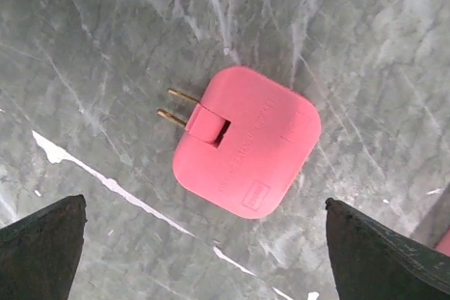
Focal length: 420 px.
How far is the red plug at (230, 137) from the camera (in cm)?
20.1
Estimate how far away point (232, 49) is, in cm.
20.1
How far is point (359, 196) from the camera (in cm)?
21.7
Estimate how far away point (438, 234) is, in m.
0.220
